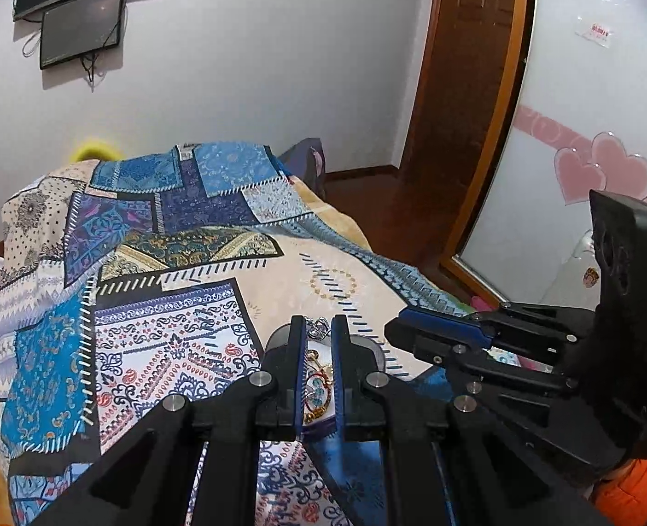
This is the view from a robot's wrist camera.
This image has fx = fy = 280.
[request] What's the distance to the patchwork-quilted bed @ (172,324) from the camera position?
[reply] I'd say 25.5 cm.
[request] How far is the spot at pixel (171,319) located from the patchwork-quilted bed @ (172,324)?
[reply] It comes to 0.7 cm.
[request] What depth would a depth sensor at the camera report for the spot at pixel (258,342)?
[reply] Around 26.0 cm.
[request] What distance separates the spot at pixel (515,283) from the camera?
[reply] The spot at pixel (515,283) sits about 101.8 cm away.
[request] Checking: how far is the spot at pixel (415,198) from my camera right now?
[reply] The camera is 205.0 cm from the spot at pixel (415,198).
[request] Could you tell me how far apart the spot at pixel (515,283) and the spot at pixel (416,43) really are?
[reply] About 174.0 cm, straight-line.
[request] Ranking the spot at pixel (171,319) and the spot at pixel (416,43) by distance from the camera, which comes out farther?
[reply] the spot at pixel (416,43)
